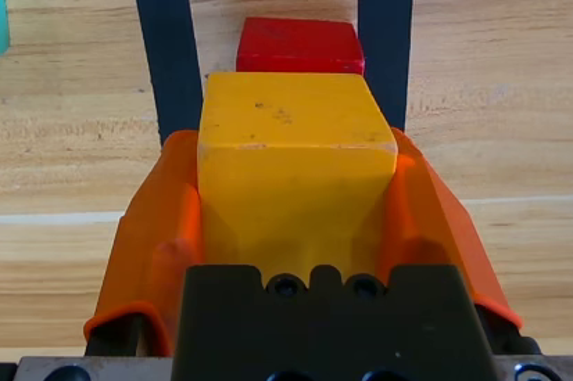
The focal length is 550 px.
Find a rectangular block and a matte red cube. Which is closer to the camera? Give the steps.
Rectangular block: at (296, 146), depth ≈ 11.5 cm
Matte red cube: at (274, 43), depth ≈ 17.9 cm
Comparison: 11.5 < 17.9
Closer: rectangular block
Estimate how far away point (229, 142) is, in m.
0.115
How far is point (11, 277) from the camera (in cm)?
27.3
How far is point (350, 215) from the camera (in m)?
0.123
